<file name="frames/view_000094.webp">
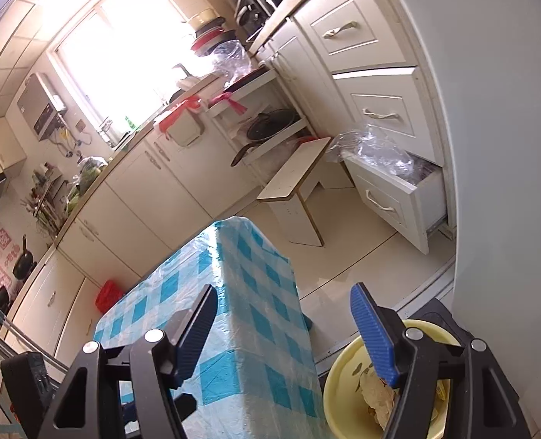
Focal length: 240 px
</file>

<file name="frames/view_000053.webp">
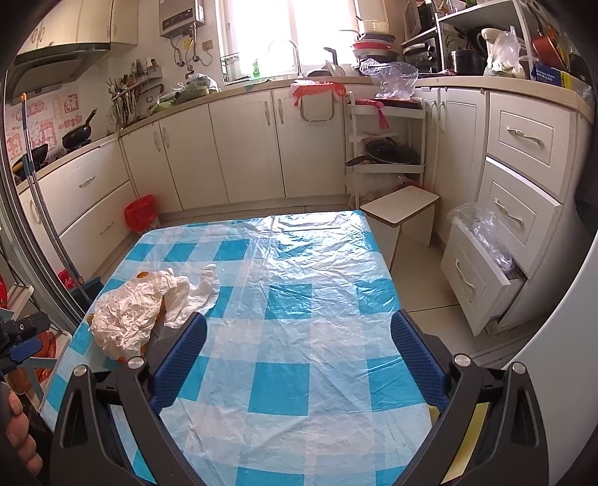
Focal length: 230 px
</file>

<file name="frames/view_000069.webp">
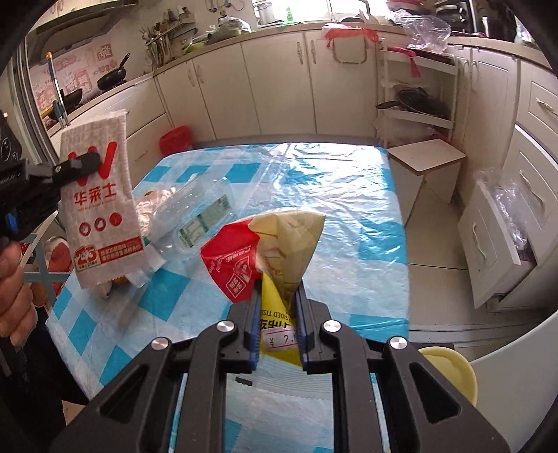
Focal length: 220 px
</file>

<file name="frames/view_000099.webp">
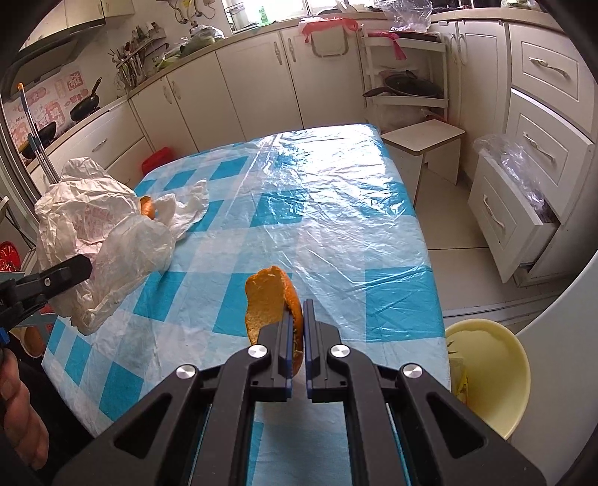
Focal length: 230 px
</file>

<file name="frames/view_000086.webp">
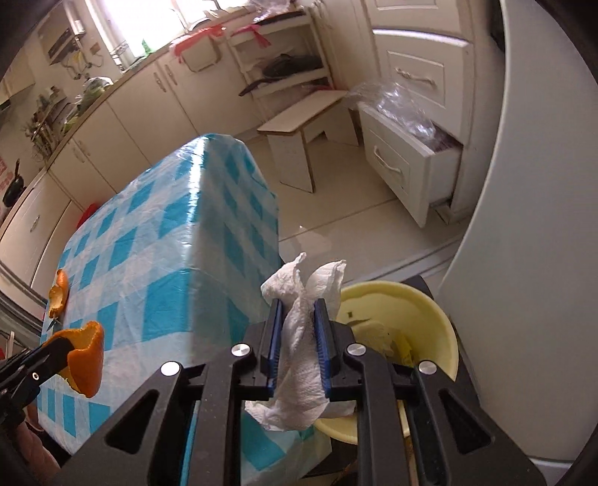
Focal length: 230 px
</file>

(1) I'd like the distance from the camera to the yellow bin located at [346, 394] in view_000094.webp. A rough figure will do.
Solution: 0.3 meters from the camera.
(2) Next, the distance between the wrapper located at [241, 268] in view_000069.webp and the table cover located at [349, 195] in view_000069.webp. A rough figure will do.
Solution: Estimated: 0.2 meters.
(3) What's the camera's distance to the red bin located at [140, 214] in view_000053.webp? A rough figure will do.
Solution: Looks like 1.2 meters.
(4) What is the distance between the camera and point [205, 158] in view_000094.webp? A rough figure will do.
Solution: Its depth is about 1.3 meters.
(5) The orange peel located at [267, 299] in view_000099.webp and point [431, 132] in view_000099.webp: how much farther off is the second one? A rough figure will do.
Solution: Close to 0.5 meters.
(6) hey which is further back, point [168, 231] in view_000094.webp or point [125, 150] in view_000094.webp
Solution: I'd go with point [168, 231] in view_000094.webp.
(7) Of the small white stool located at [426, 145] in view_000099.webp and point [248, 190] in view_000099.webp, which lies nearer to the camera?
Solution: The nearer one is point [248, 190] in view_000099.webp.
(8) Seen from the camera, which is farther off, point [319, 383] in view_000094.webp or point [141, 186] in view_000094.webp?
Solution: I think point [141, 186] in view_000094.webp.
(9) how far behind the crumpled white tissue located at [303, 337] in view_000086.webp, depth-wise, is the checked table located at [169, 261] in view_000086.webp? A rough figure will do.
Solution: Roughly 0.1 meters.
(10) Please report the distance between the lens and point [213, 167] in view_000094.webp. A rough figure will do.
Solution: 1.3 meters.
